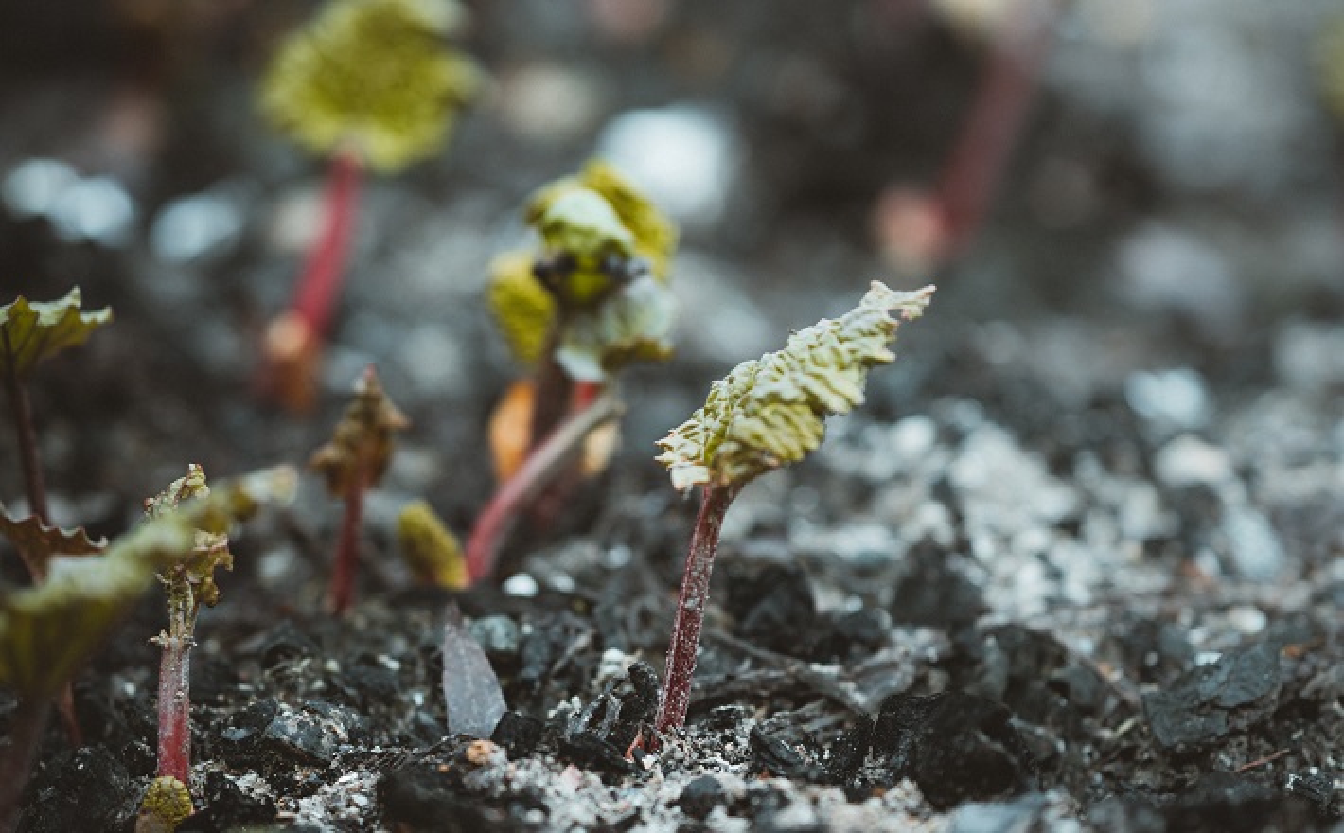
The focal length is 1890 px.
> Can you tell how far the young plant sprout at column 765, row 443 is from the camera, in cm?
30.9cm, roughly.
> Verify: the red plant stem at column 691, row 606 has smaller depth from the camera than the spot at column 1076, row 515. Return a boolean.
true
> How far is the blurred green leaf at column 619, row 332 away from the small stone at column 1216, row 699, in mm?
It's about 138mm.
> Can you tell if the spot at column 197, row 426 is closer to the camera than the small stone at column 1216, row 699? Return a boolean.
false
